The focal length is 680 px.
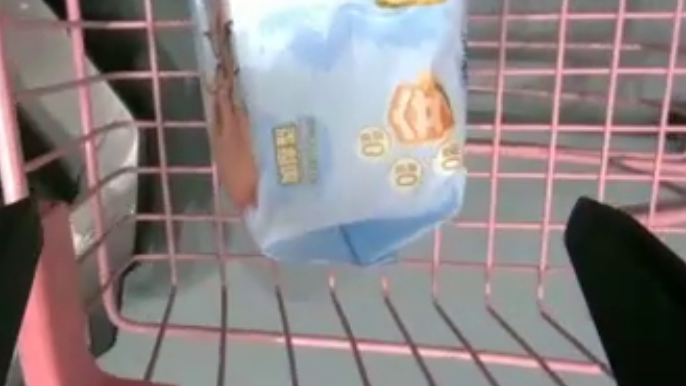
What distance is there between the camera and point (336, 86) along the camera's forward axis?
0.20 meters

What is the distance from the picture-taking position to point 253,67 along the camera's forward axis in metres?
0.20

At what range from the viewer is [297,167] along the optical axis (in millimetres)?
201

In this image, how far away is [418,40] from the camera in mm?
199

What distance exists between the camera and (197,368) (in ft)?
3.02

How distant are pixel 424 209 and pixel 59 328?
0.12 m

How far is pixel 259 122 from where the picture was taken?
0.20m

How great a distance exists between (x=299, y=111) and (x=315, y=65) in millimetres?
13

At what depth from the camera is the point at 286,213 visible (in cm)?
20.5

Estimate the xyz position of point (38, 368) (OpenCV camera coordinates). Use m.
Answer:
(-0.097, 0.056, 0.205)

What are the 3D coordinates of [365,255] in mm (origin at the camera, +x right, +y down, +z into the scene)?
(6, 20, 214)

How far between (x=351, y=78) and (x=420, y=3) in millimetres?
27

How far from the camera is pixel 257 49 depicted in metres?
0.19

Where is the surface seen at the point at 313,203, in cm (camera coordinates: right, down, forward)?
(-1.0, 0.4, 20.5)

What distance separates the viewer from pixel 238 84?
19.9cm
